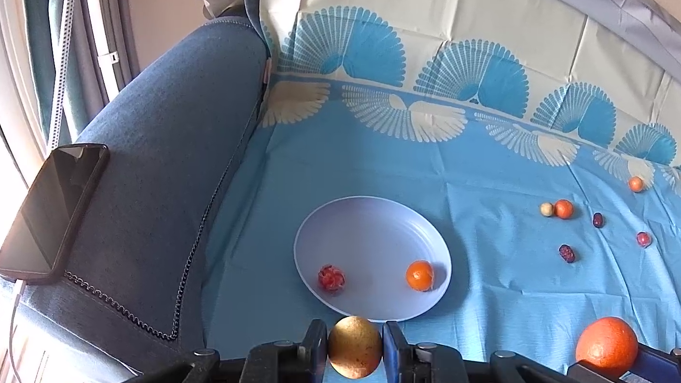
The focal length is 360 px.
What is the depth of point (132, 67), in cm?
81.8
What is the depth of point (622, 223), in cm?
58.4
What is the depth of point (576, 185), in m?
0.637
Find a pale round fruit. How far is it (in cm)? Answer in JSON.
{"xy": [354, 347], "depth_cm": 13.2}
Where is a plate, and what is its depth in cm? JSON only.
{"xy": [368, 236], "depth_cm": 47.3}
